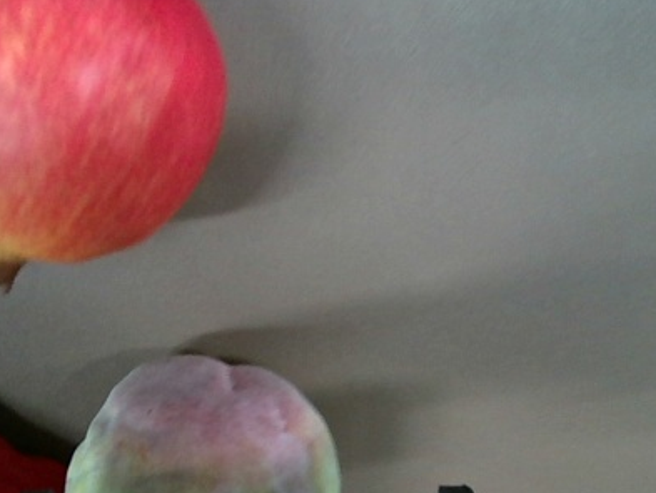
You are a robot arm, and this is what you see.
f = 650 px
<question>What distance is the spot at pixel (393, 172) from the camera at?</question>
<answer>In this image, the depth of the spot at pixel (393, 172) is roughly 19 cm.</answer>
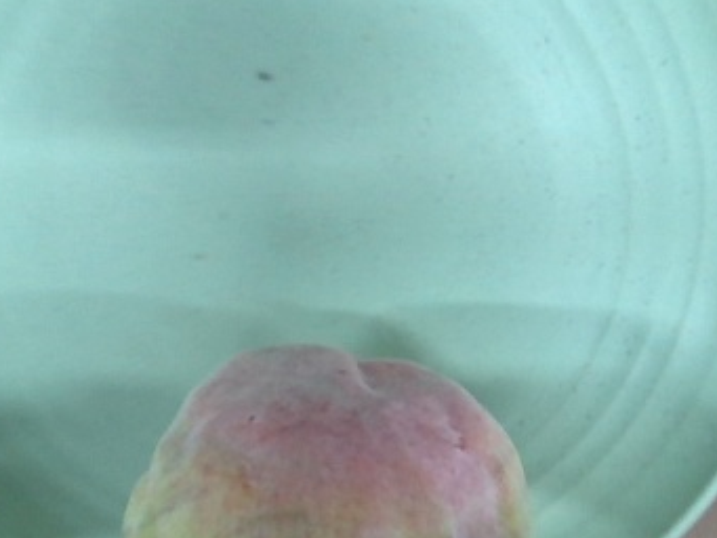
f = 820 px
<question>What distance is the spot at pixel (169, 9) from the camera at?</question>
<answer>In this image, the depth of the spot at pixel (169, 9) is roughly 18 cm.</answer>
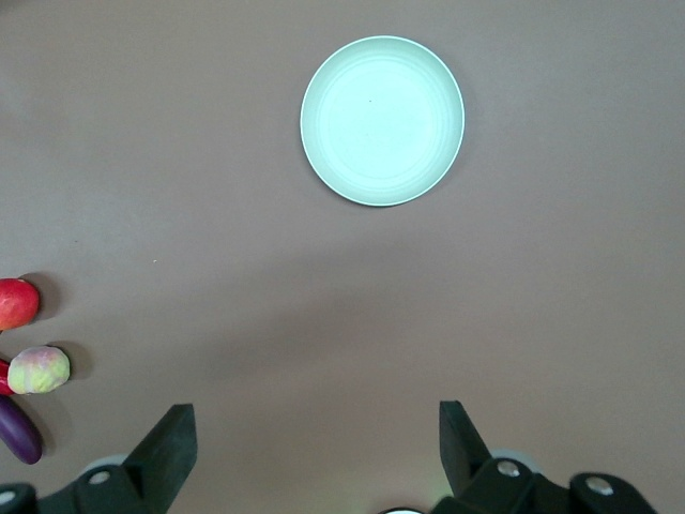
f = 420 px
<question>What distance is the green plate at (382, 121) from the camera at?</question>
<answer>In this image, the depth of the green plate at (382, 121) is roughly 58 cm.</answer>
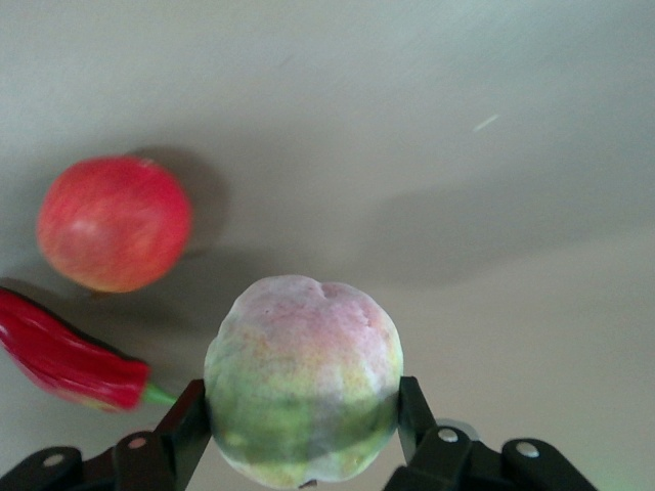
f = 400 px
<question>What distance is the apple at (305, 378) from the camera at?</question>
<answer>In this image, the depth of the apple at (305, 378) is roughly 12 cm.</answer>
